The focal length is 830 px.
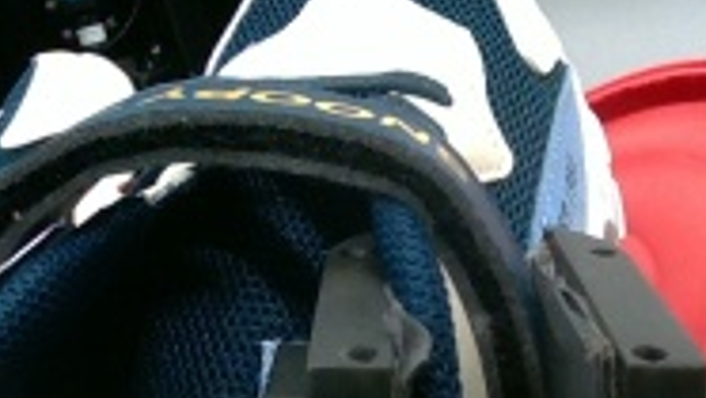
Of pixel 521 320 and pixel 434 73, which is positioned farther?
pixel 434 73

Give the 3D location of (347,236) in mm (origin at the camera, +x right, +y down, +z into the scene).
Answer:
(-1, 5, 109)

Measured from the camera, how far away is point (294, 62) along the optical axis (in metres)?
0.144

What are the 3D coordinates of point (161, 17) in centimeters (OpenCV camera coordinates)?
(-32.0, -30.5, 143.2)

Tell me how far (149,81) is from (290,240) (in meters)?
1.391

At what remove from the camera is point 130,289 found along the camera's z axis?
0.118 meters

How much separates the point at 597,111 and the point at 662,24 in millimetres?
1338

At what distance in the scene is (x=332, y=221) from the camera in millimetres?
111

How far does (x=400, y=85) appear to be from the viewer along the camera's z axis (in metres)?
0.131

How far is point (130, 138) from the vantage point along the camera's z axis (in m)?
0.096

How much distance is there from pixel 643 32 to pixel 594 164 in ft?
4.881

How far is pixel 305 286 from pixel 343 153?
27mm

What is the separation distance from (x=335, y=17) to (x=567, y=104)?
46 mm

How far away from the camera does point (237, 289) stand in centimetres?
11.6

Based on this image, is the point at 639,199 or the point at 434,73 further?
the point at 639,199

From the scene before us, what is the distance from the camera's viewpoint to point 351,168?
0.092 m

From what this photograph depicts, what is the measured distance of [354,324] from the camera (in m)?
0.083

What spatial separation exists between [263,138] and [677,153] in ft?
0.704

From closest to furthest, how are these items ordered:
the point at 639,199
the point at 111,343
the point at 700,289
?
the point at 111,343
the point at 700,289
the point at 639,199

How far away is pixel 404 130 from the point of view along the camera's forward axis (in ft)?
0.300

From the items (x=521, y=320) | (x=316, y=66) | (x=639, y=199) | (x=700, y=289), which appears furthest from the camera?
(x=639, y=199)

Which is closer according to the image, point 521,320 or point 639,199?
point 521,320

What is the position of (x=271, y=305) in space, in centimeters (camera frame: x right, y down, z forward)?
(-1.1, 1.5, 11.4)
